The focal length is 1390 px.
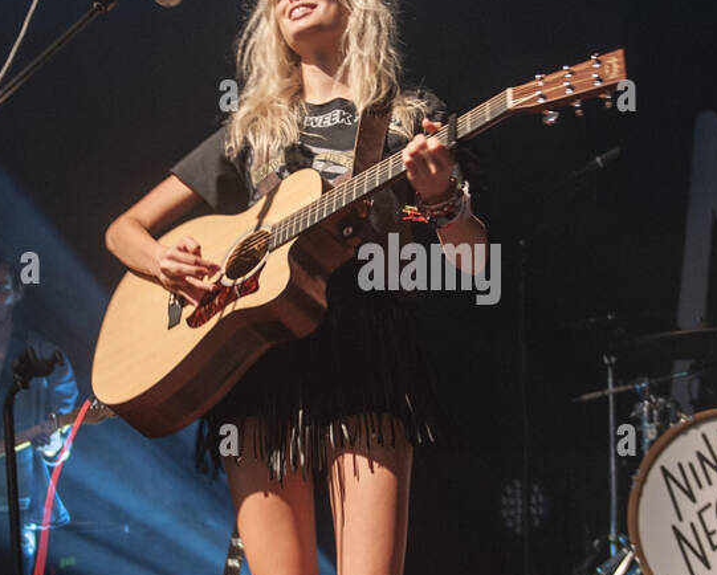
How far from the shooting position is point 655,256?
7.25m

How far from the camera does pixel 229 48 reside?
6.86m

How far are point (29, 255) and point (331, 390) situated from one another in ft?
13.7

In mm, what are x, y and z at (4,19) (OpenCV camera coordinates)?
(-1667, -1265, 6701)

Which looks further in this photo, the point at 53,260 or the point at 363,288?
the point at 53,260

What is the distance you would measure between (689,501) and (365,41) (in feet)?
7.88

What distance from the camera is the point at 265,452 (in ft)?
9.21

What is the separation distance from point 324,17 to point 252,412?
0.89m

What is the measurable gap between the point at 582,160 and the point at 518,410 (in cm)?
138

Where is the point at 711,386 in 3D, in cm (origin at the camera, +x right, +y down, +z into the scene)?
(176, 49, 684)

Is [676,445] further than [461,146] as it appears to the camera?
Yes

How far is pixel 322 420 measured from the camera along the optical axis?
2.81 metres

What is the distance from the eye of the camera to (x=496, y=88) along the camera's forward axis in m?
7.47

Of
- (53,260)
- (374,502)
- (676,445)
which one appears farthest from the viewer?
(53,260)

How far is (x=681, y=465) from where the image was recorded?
4.84 metres

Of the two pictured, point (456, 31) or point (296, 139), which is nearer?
point (296, 139)

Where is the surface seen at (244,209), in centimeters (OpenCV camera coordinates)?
(-26, -18, 322)

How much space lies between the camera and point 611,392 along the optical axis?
6.08 m

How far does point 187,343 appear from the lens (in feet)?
9.65

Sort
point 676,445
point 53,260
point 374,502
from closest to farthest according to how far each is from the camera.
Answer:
point 374,502, point 676,445, point 53,260

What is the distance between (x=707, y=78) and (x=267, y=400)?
16.0 feet

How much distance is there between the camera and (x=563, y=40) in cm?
727

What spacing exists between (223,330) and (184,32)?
14.2 feet
